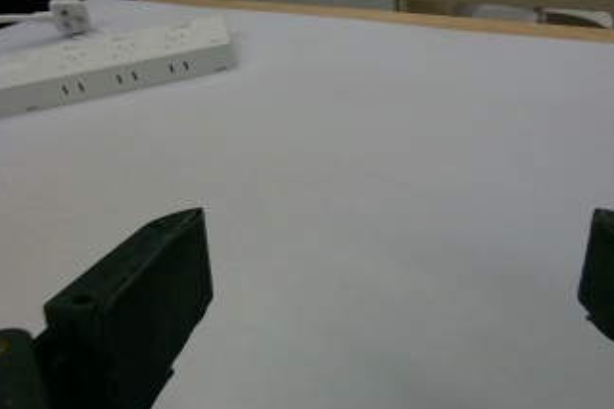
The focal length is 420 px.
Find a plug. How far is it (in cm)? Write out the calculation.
Pixel: (70, 12)
Opposite edges: (52, 19), (87, 12)
Apparent size = √((87 − 52)² + (19 − 12)²) = 36 px
Actual size ≈ 4.0 cm
Distance from the camera = focal length × actual size ÷ apparent size = 420 × 4.0 ÷ 36 = 46.7 cm
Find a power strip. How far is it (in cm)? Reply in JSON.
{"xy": [73, 72], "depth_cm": 34.4}
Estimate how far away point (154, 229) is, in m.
0.081
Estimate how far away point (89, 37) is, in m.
0.497
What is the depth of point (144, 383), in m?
0.069
